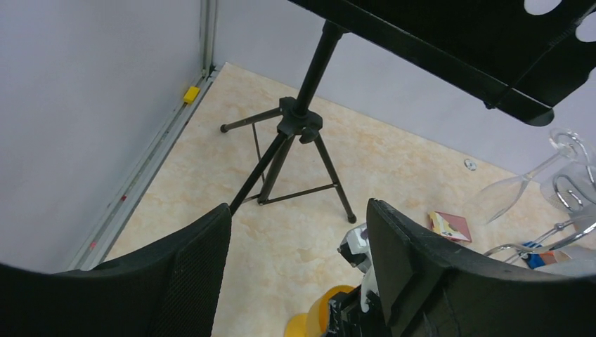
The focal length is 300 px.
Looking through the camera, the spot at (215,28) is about 75.1 cm away.
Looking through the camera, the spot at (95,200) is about 50.6 cm away.
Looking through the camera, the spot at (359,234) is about 29.8 cm away.
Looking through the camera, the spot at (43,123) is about 33.4 cm away.
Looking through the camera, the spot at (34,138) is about 33.0 cm away.
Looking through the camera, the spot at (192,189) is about 59.3 cm away.
